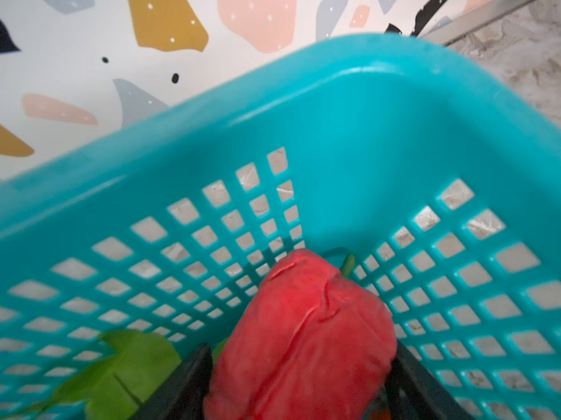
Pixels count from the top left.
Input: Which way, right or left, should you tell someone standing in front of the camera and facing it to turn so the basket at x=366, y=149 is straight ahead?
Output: left
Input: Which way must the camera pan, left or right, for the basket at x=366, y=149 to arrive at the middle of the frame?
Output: right
